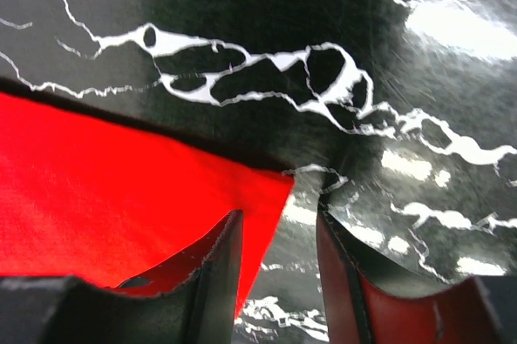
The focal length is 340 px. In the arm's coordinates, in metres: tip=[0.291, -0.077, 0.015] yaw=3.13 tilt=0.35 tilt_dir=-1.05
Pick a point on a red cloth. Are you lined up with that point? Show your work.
Red cloth: pixel (103, 199)
Where the gripper would land: (281, 210)
Gap right in the picture ≈ -0.089 m
Gap up in the picture ≈ -0.002 m
Picture right, in the arm's axes = (cos(yaw), sin(yaw)) = (cos(3.13), sin(3.13)) = (-1.000, 0.012)
Picture up, in the arm's axes = (-sin(yaw), cos(yaw)) = (-0.012, -1.000)
Move = gap right * picture right + gap up * picture up = -0.089 * (-1.000, 0.012) + (-0.002) * (-0.012, -1.000) = (0.089, 0.001) m
Target = tip + move = (0.291, -0.077) + (0.089, 0.001) = (0.380, -0.076) m
Distance to move = sqrt(0.089^2 + 0.001^2) = 0.089 m
Lined up (within 0.02 m)? 0.089 >= 0.02, so no
